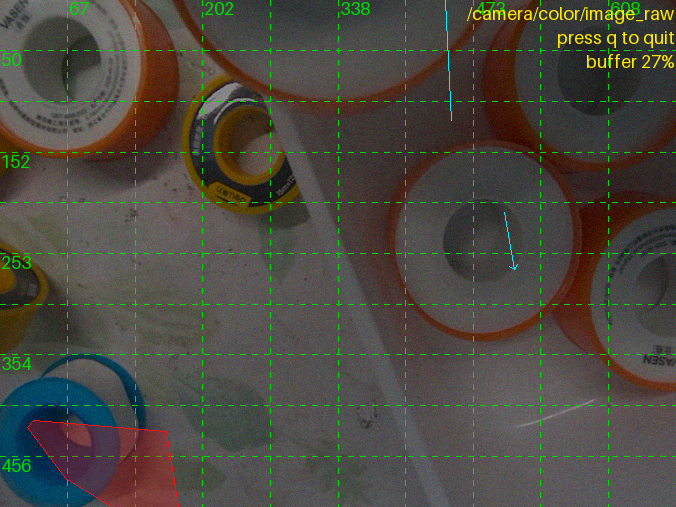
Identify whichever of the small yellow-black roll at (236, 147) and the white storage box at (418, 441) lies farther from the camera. the small yellow-black roll
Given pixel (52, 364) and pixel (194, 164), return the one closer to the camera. pixel (194, 164)
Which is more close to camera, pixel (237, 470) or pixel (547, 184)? pixel (547, 184)
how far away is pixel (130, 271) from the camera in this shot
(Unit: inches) 7.4 inches
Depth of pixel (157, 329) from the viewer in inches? 7.6 inches
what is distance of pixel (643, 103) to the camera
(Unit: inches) 5.8 inches
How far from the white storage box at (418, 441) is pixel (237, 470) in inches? 4.5 inches
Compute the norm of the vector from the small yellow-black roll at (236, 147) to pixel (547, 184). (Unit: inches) 5.0 inches
